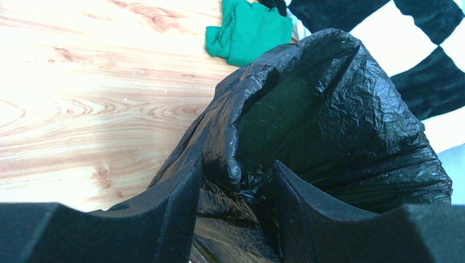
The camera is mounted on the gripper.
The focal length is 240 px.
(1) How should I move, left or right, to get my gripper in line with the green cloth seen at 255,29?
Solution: right
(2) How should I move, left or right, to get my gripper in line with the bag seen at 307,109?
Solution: right
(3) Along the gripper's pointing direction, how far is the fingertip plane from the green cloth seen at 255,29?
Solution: approx. 40.1 cm
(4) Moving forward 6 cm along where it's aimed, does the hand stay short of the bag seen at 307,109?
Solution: yes
